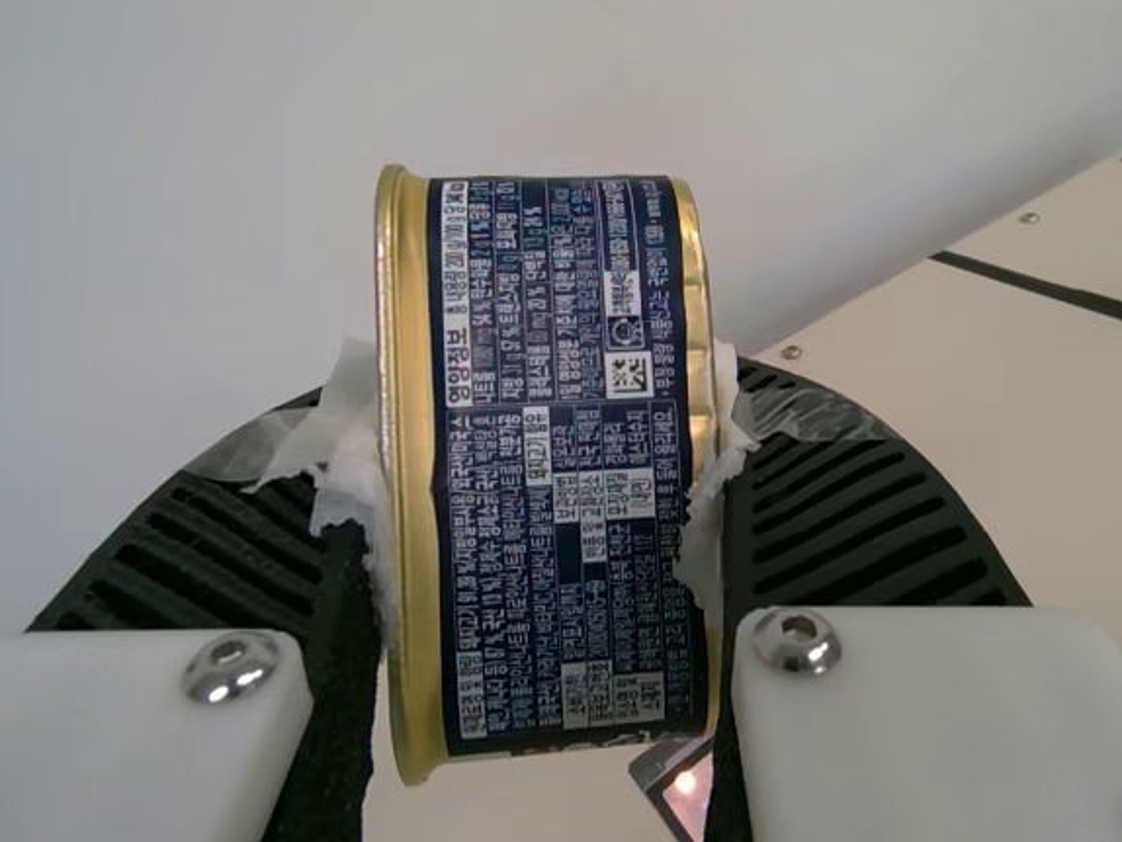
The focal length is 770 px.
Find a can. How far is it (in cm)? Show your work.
Pixel: (542, 305)
Opposite edges: (540, 179), (560, 747)
Size in pixels = √((560 − 540)² + (747 − 179)²) = 568 px
True size ≈ 7.7 cm
Depth = focal length × true size ÷ size in pixels = 770 × 7.7 ÷ 568 = 10.4 cm
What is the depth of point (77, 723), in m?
0.061
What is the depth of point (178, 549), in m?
0.086
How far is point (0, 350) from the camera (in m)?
0.369
